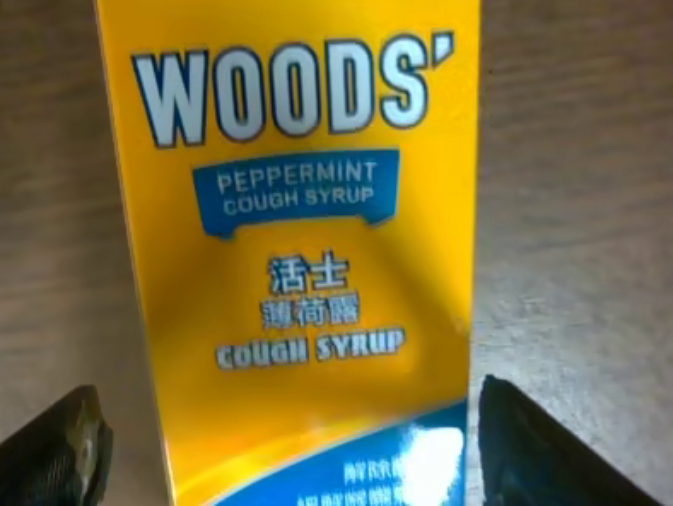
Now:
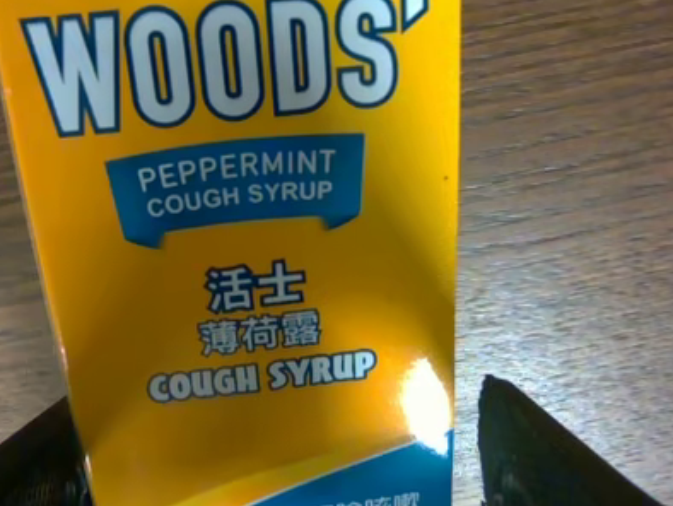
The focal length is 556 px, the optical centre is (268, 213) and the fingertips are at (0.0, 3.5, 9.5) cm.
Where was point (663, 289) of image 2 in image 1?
out of view
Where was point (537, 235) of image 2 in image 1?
[579, 236]
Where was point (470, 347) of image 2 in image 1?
[518, 334]
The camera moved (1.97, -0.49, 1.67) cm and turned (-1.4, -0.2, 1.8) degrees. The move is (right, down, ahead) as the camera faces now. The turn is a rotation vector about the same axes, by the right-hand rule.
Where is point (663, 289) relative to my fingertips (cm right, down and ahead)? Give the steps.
In image 1: out of view, so can't triangulate
Depth: about 12.5 cm
Right of the camera = (x - centre x) * depth / focal length = (663 - 268) * 12.5 / 556 = 8.9 cm
Down from the camera = (y - centre y) * depth / focal length = (289 - 213) * 12.5 / 556 = 1.7 cm
Offset = (right, down, depth) - fingertips = (8.9, 1.7, 12.5) - (0.0, 3.5, 9.5) = (8.9, -1.8, 3.0) cm
If I closed now, would that point be between the fingertips? no
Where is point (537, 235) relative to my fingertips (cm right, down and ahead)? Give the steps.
In image 1: (579, 236)
Lens distortion: small
Corrected for the turn = (579, 236) rotated by (1.4, 0.2, -1.8) degrees = (582, 213)
Parallax in x = 582 - 537 = 45 px
Pixels from centre = 582 - 268 = 314 px
Depth = (focal length * move right - pixels from centre * move ahead) / parallax = (556 * 1.97 - 314 * 1.67) / 45 = (1095.32 - 524.38) / 45 = 570.94 / 45 = 12.7 cm
Right of the camera = (x - centre x) * depth / focal length = (537 - 268) * 12.7 / 556 = 6.1 cm
Down from the camera = (y - centre y) * depth / focal length = (235 - 213) * 12.7 / 556 = 0.5 cm
Offset = (right, down, depth) - fingertips = (6.1, 0.5, 12.7) - (0.0, 3.5, 9.5) = (6.1, -3.0, 3.2) cm
If I closed now, would that point be between the fingertips? no
